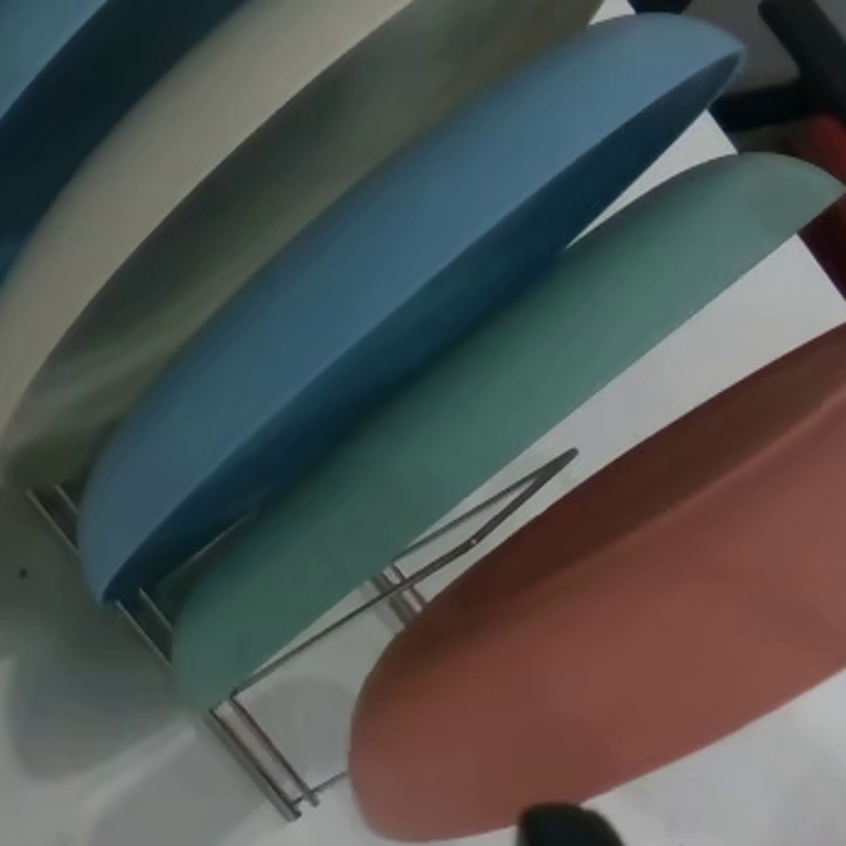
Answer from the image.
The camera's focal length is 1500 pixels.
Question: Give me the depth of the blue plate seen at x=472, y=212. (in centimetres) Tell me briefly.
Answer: Measured from the camera, the blue plate seen at x=472, y=212 is 26.3 cm away.

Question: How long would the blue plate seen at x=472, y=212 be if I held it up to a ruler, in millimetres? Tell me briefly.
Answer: The estimate for the length of the blue plate seen at x=472, y=212 is 163 mm.

